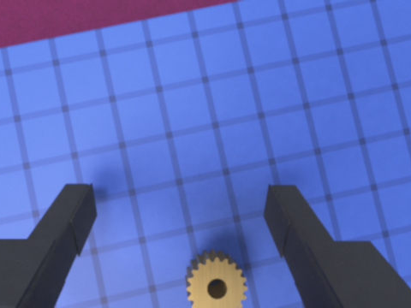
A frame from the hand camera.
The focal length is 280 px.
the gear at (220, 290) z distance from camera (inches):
5.9
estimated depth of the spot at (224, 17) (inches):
6.5
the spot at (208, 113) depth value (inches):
6.4
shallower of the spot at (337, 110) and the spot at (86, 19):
spot at (337, 110)
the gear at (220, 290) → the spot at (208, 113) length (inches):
3.8
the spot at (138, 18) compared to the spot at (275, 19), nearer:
spot at (275, 19)
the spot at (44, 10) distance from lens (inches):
39.9
